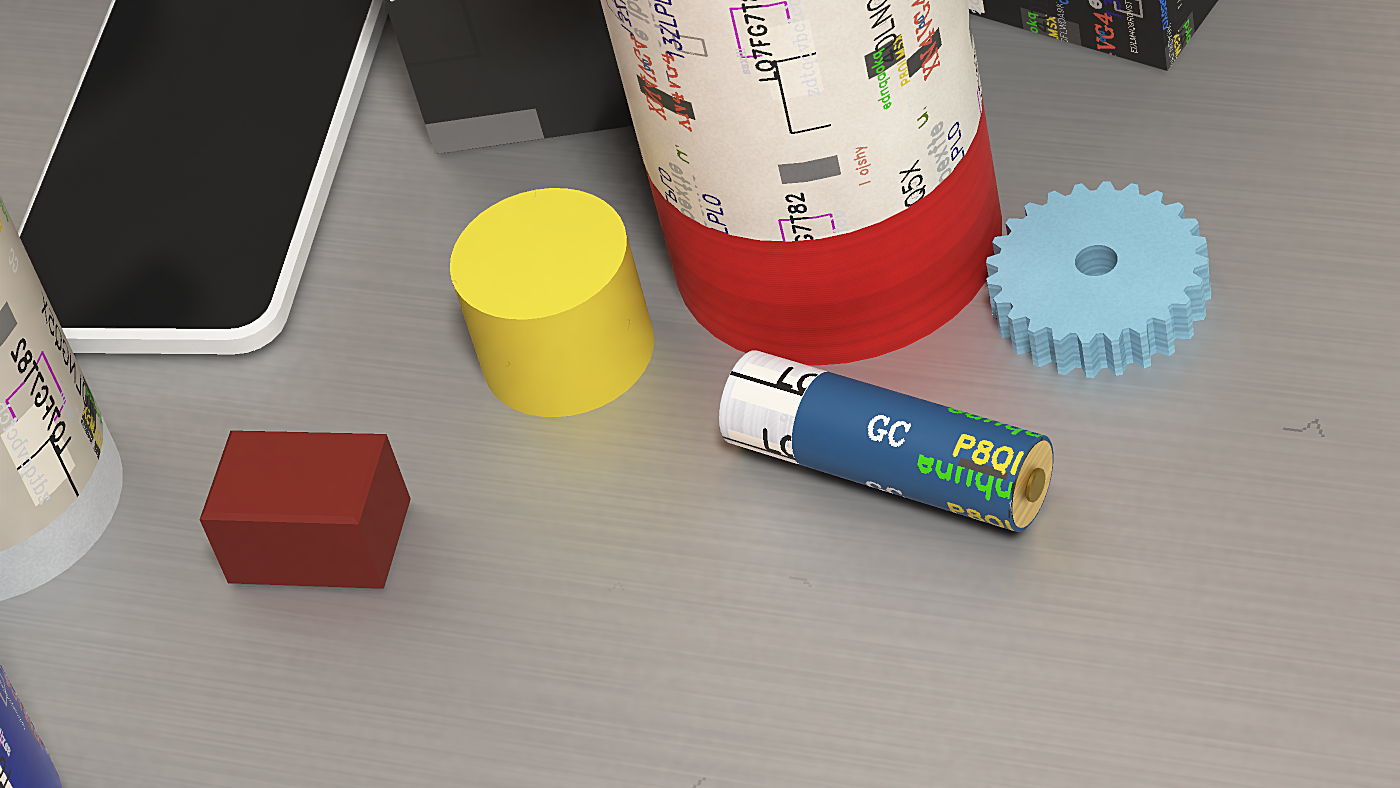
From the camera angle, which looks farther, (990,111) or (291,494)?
(990,111)

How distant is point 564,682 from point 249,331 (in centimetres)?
13.0

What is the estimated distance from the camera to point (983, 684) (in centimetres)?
70.4

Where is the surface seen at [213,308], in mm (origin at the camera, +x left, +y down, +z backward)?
(113, -20, -805)

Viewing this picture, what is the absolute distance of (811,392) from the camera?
73.7 cm

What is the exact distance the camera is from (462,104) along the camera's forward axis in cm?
82.5

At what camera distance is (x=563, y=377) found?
764 mm

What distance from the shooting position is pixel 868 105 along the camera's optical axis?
0.716 m

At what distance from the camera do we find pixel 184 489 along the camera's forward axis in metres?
0.780

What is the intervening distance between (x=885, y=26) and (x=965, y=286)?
0.281 ft

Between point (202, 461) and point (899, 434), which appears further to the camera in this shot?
point (202, 461)

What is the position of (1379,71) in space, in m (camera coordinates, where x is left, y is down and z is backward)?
(-0.157, -0.074, -0.800)

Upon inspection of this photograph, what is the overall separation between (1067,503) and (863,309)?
0.211 feet

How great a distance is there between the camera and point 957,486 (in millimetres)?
720

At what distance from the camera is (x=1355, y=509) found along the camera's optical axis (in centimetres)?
71.7

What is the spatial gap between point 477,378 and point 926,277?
0.106 meters

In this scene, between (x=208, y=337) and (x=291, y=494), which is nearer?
(x=291, y=494)
